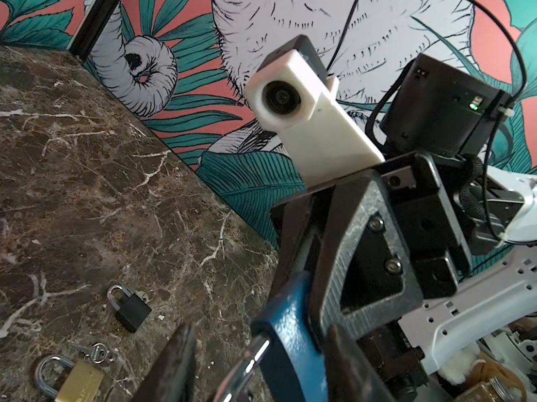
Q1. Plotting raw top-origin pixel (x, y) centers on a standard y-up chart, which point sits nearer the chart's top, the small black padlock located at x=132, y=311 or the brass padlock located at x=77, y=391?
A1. The brass padlock

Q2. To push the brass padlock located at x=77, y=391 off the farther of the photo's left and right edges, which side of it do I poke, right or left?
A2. Left

